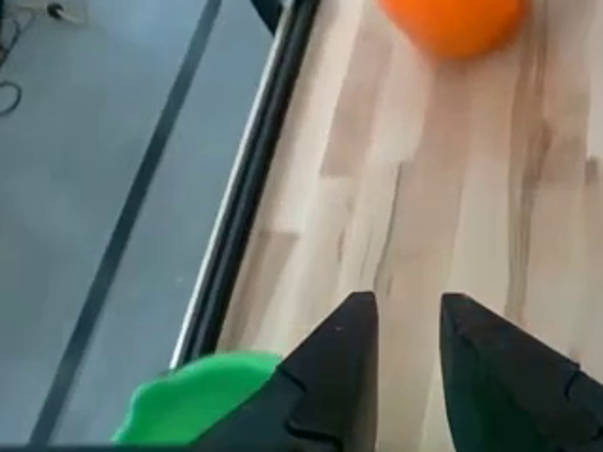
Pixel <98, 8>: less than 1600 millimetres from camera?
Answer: Nope.
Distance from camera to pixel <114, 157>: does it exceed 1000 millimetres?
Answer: Yep.
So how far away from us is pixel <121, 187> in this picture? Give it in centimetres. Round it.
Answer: About 198 centimetres.
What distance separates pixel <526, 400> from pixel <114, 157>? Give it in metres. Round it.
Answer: About 2.11 metres.
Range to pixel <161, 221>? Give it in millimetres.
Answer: About 1832 millimetres.
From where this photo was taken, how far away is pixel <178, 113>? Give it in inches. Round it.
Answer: About 79 inches.
